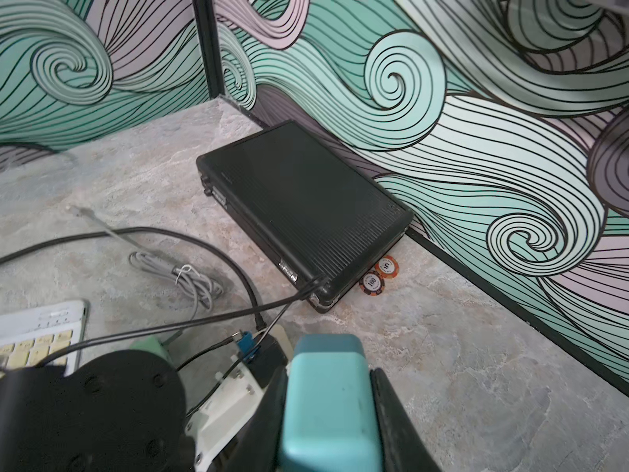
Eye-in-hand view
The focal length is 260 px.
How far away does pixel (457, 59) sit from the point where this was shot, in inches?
13.4 in
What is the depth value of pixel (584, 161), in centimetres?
30.7 cm
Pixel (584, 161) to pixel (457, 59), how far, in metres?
0.196 m
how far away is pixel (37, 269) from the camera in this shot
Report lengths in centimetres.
34.8 cm
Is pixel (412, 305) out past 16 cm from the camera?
Yes
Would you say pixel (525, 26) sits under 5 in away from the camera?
No
